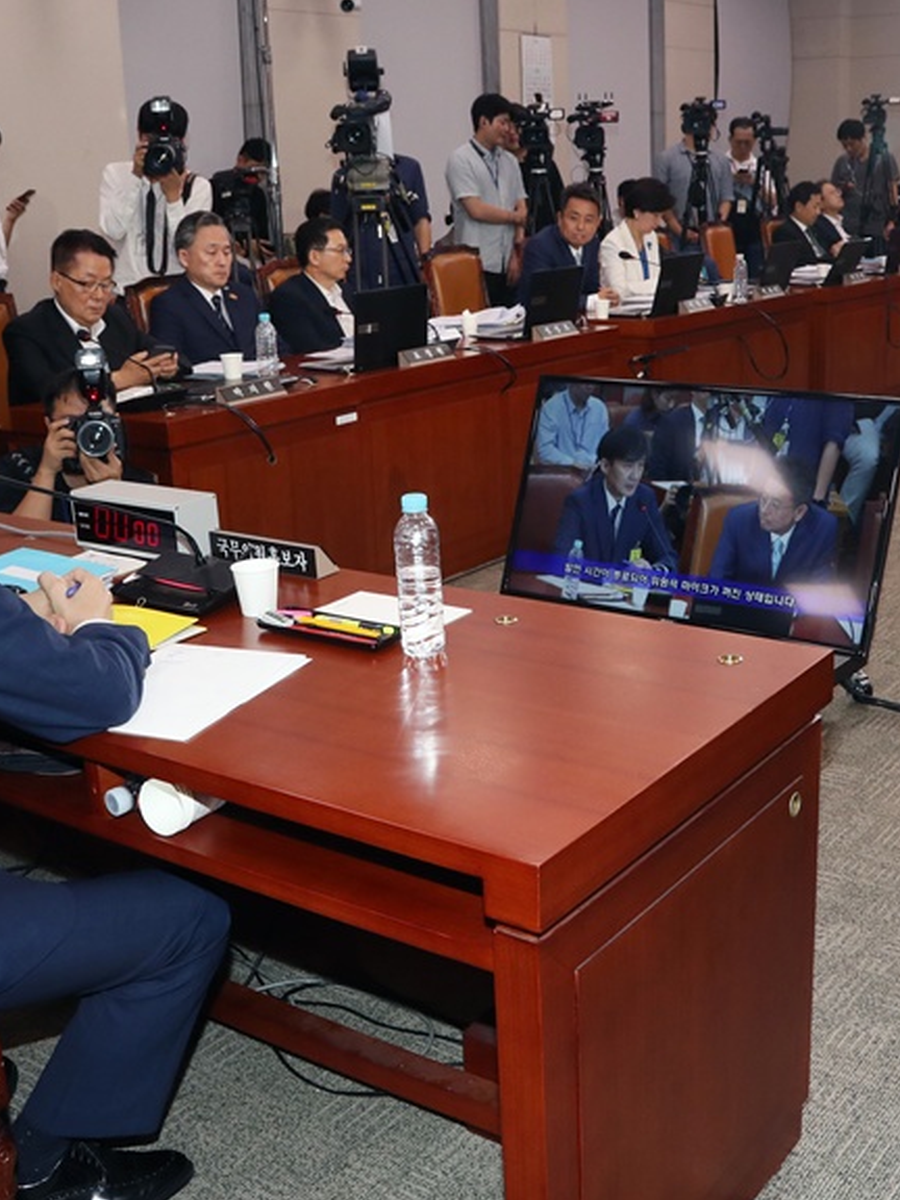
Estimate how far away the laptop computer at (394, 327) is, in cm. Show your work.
Edge pixels: (389, 287), (389, 368)
Real span ≈ 23.2 cm
Span in the image = 368 - 287 = 81 px
Focal length ≈ 1450 px
Depth = focal length · real span / span in the image = 1450 · 23.2 / 81 = 415.3 cm
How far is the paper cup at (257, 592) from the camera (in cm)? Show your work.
Edge pixels: (256, 557), (256, 619)
Real span ≈ 8.4 cm
Span in the image = 619 - 557 = 62 px
Depth = focal length · real span / span in the image = 1450 · 8.4 / 62 = 196.5 cm
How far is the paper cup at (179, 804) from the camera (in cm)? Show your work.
Edge pixels: (141, 783), (219, 808)
Real span ≈ 9.2 cm
Span in the image = √((219 - 141)² + (808 - 783)²) = 82 px
Depth = focal length · real span / span in the image = 1450 · 9.2 / 82 = 162.7 cm
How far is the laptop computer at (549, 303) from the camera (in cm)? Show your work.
Edge pixels: (551, 269), (551, 337)
Real span ≈ 22.3 cm
Span in the image = 337 - 269 = 68 px
Depth = focal length · real span / span in the image = 1450 · 22.3 / 68 = 475.5 cm
